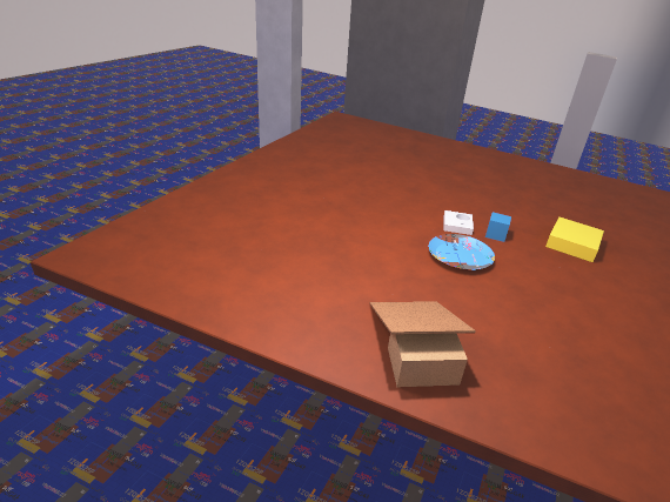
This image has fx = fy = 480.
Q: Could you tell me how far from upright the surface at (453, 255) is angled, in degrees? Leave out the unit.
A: 90
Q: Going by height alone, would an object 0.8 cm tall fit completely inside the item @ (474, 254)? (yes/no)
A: yes
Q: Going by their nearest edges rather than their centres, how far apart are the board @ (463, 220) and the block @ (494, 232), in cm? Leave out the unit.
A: 3.0
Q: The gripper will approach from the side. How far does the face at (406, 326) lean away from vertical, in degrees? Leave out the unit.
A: 66
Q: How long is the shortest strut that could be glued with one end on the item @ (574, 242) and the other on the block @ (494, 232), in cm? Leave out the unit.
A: 9.0
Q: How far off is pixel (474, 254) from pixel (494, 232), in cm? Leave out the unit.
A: 9.8
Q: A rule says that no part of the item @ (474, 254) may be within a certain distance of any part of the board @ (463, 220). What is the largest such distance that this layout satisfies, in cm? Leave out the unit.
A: 3.3
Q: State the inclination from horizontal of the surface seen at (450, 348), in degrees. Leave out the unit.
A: 0
